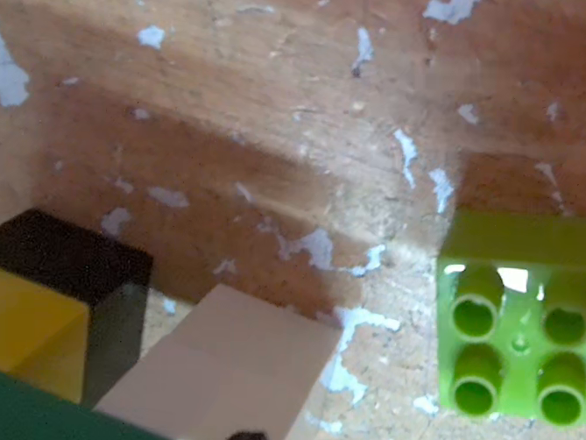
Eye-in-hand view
From where this photo was taken, how far away is the surface at <399, 325> in cm? Answer in a sentence.

The picture puts the surface at <399, 325> at a depth of 14.1 cm.

Pick the farther one: the surface at <343, 187> or the surface at <180, 224>. Answer in a sentence.

For the surface at <343, 187> versus the surface at <180, 224>, the deeper object is the surface at <180, 224>.

Report the depth value at the surface at <22, 152>. [cm] Answer in a sentence.

From the viewpoint of this photo, the surface at <22, 152> is 16.4 cm away.

Depth to the surface at <538, 369>, please. [cm] Answer in a sentence.

Relative to the camera, the surface at <538, 369> sits at a depth of 10.7 cm.

How far is the surface at <394, 86> from me, looking through this camera in cm? Answer in a sentence.

The camera sees the surface at <394, 86> at a depth of 11.8 cm.

Camera distance of the surface at <126, 302> in cm? Tell me briefly.

The depth of the surface at <126, 302> is 15.8 cm.

Please estimate how far the surface at <399, 325> lies from the surface at <394, 86>. [cm] Answer in a sentence.

The real-world distance between the surface at <399, 325> and the surface at <394, 86> is approximately 5.3 cm.

